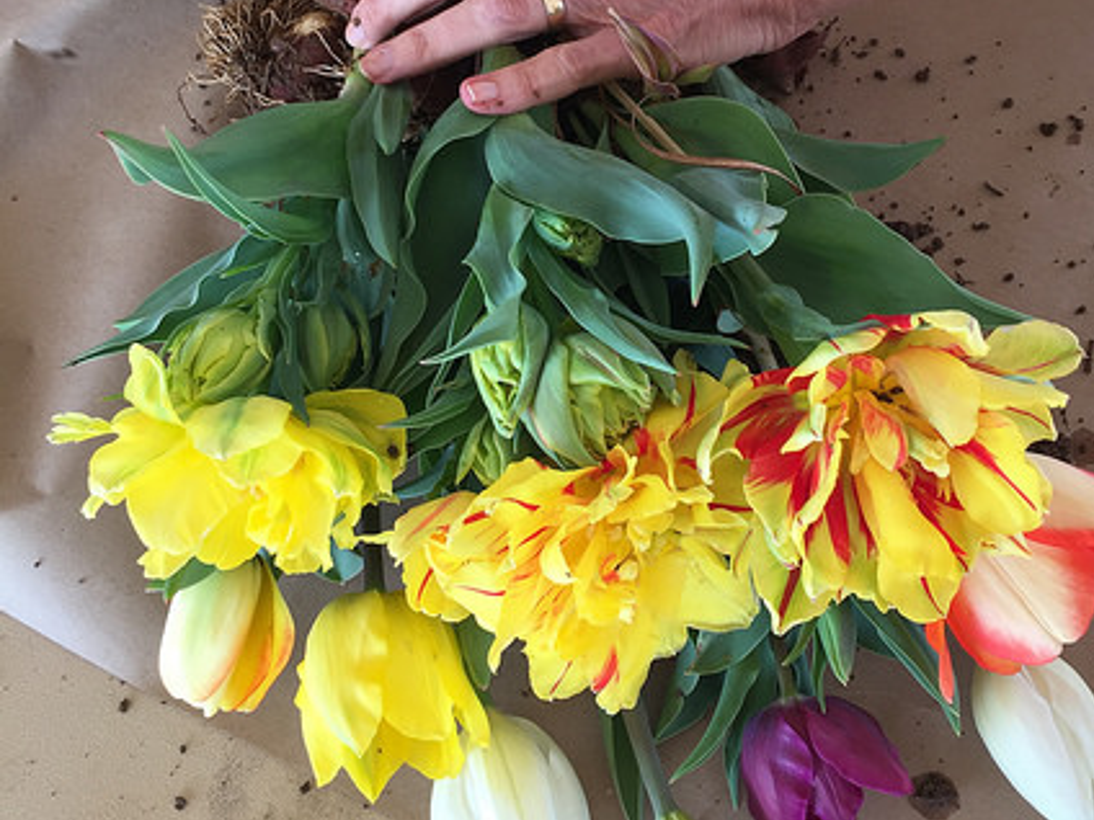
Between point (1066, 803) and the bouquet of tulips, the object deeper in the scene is point (1066, 803).
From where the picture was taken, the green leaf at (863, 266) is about 70.4 cm away.
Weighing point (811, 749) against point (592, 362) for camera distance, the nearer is point (592, 362).
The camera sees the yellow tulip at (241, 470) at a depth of 61.3 cm.
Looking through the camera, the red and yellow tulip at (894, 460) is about 56.7 cm away.
